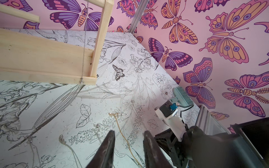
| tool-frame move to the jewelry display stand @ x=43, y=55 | left by 29.7 cm; up by 1.9 cm; forward by 26.7 cm |
